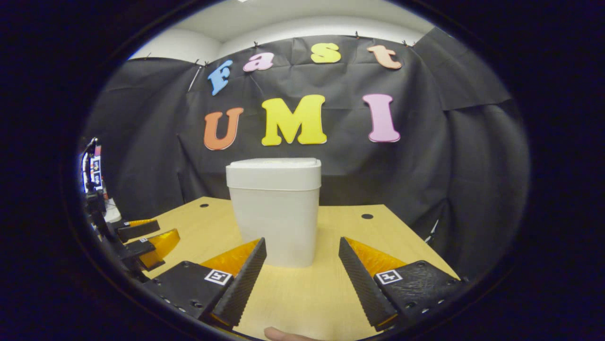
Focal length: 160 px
The Euclidean distance from the surface at (x=403, y=100) to the surface at (x=367, y=199) measures 65.6 centimeters.
Between the surface at (x=216, y=234) and the garbage bin located at (x=273, y=213), the more distant from the lens is the surface at (x=216, y=234).
When the surface at (x=326, y=271) and the surface at (x=403, y=100) are compared by camera distance, the farther is the surface at (x=403, y=100).
The camera sees the surface at (x=367, y=199) at a depth of 75.9 centimeters.
In camera coordinates, the surface at (x=304, y=152) has a depth of 77.0 centimeters.
The depth of the surface at (x=404, y=104) is 58.7 centimeters.
The camera's distance to the surface at (x=333, y=219) comes out to 62.8 centimeters.
The real-world distance between the garbage bin located at (x=273, y=213) and the surface at (x=304, y=152) is approximately 52.8 centimeters.
